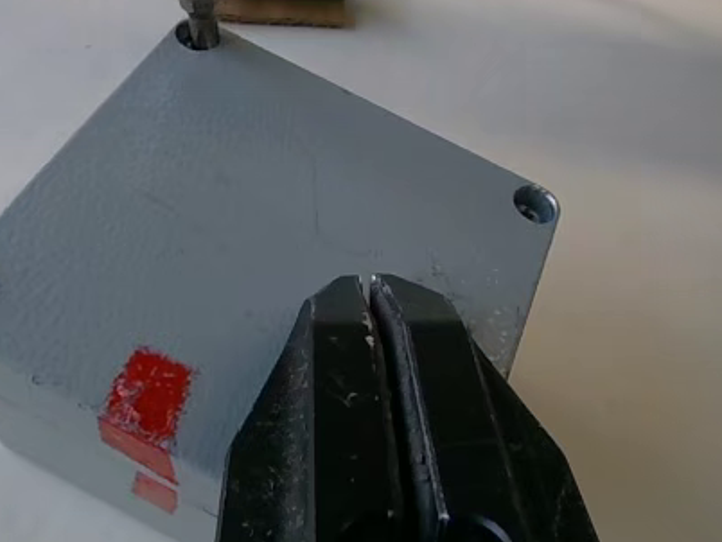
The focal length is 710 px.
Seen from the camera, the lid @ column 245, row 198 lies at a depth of 110 mm.
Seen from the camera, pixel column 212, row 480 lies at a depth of 88 mm.
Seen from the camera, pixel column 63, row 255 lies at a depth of 97 mm.
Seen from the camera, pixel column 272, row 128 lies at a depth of 118 mm.
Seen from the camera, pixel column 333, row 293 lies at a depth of 97 mm.
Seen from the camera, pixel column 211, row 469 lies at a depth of 87 mm.
